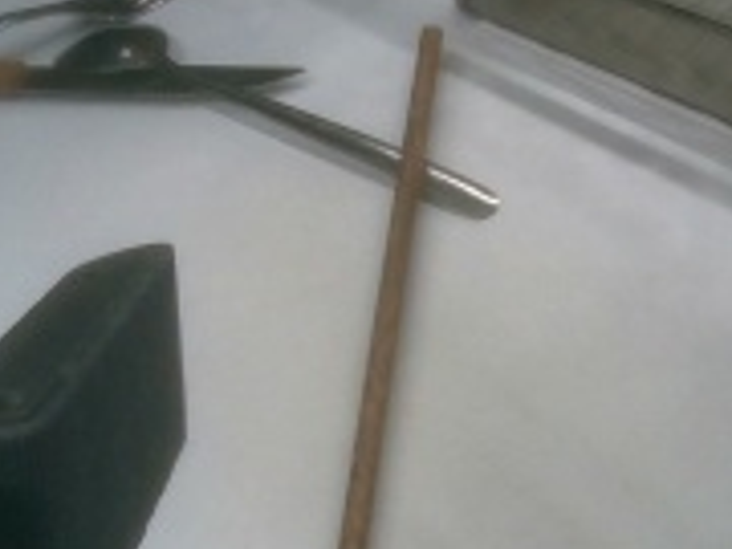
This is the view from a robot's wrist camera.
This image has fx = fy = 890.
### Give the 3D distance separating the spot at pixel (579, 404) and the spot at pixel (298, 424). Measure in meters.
Estimated: 0.063 m.

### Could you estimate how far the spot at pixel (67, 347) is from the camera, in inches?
Depth: 3.0 in.

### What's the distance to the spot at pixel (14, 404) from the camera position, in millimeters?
Roughly 68 mm from the viewpoint.

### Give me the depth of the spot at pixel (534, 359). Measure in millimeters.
Looks like 202 mm.

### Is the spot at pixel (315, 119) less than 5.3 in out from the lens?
no

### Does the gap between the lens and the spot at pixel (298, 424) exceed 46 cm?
no

